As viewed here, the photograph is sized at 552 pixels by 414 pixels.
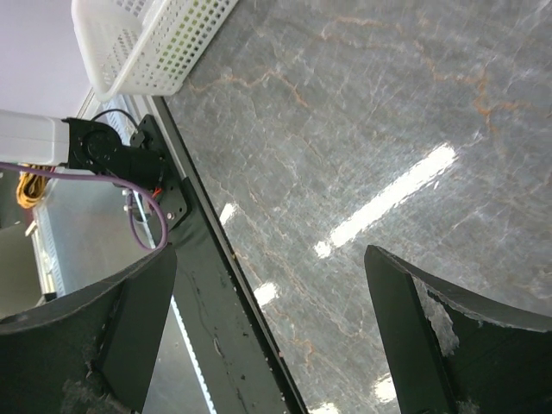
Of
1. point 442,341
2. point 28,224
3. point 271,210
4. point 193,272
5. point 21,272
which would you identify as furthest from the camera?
point 21,272

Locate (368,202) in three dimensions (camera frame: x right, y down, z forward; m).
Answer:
(0.090, -0.005, 0.321)

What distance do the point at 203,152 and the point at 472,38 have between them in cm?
33.4

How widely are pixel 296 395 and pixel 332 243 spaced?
6.69 inches

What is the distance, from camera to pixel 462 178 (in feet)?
0.893

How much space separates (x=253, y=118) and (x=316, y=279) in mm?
209

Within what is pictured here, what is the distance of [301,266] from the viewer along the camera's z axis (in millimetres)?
364

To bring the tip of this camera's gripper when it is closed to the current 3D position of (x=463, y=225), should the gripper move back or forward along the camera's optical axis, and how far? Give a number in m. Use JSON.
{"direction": "forward", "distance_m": 0.121}

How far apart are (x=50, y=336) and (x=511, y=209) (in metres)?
0.291

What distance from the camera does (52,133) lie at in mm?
381

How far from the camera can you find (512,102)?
0.254 metres

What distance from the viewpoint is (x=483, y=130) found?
0.265 meters

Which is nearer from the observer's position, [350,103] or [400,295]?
[400,295]

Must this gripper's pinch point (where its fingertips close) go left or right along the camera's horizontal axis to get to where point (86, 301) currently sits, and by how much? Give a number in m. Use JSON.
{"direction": "left", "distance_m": 0.047}

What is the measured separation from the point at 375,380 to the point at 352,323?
53mm

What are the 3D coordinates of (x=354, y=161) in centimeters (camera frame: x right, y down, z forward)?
(7.8, -4.5, 33.2)

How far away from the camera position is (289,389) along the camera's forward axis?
36.6 cm

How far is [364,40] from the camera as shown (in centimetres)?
33.1

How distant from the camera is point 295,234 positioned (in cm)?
37.1

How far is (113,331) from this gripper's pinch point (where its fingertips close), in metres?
0.072

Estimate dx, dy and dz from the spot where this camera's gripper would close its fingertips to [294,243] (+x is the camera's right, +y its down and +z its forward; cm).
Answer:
(2.4, 1.9, 22.2)

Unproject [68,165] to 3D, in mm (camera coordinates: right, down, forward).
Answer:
(-245, -51, 398)

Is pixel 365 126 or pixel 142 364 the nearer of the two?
pixel 142 364

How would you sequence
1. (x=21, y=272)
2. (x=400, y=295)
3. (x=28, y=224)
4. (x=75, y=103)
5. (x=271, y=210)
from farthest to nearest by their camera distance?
(x=21, y=272) > (x=28, y=224) > (x=75, y=103) > (x=271, y=210) > (x=400, y=295)

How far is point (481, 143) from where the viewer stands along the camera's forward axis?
0.265 meters

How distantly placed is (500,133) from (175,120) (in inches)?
16.78

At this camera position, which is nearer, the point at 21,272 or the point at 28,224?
the point at 28,224
